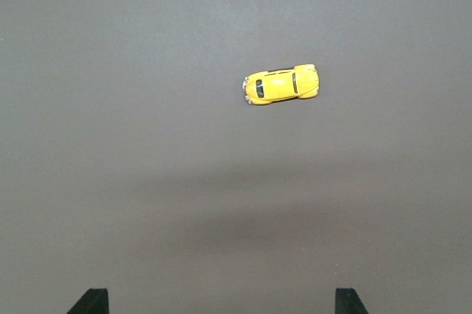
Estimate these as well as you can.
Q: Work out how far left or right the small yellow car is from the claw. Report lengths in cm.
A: Close to 5.4 centimetres to the right.
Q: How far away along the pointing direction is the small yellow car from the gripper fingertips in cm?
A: Approximately 40.3 centimetres.
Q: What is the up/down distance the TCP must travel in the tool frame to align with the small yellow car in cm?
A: Target offset 12.0 centimetres up.
